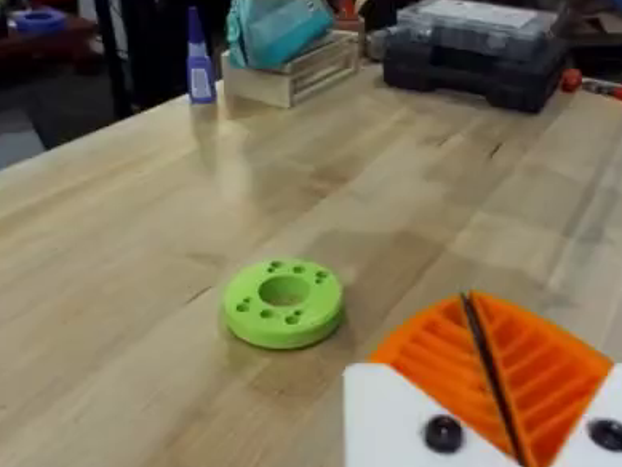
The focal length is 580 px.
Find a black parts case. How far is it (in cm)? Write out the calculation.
Location: (483, 48)
Edge pixels: (388, 32), (561, 66)
Size in pixels = √((561 - 388)² + (66 - 32)²) = 176 px
Actual size ≈ 24.3 cm
Depth = focal length × actual size / size in pixels = 580 × 24.3 / 176 = 80.1 cm
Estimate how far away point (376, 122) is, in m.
0.742
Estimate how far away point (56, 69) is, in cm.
275.4
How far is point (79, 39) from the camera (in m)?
1.471
